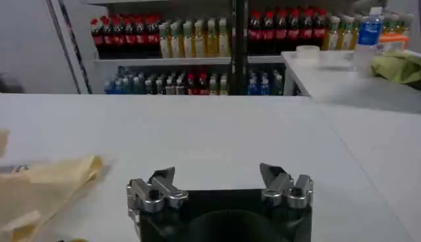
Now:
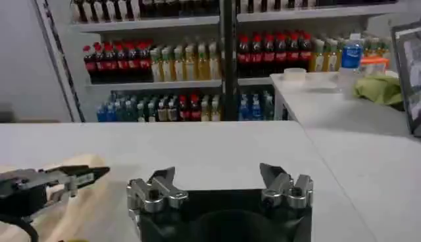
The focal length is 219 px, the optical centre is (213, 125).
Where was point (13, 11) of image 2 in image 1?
out of view
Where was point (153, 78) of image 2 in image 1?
[161, 54]
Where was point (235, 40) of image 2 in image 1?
[246, 16]
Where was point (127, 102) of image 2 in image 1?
[135, 79]
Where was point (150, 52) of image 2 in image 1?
[159, 26]
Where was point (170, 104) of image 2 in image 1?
[178, 81]
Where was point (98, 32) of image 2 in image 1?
[106, 5]
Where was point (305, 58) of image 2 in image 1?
[319, 35]
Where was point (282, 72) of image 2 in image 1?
[294, 49]
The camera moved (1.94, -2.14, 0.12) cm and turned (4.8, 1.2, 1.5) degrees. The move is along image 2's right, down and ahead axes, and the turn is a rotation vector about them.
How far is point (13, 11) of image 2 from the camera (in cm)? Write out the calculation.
In image 1: out of view, so can't triangulate
Estimated depth ≈ 184.9 cm
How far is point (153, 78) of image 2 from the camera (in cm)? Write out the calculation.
In image 1: (161, 54)
Lens distortion: small
Without the rotation = (161, 54) rotated by (-4.8, -1.2, -1.5) degrees = (156, 75)
Shift in x = 156 - 153 = 3 px, too small to triangulate
Estimated depth ≈ 138.9 cm
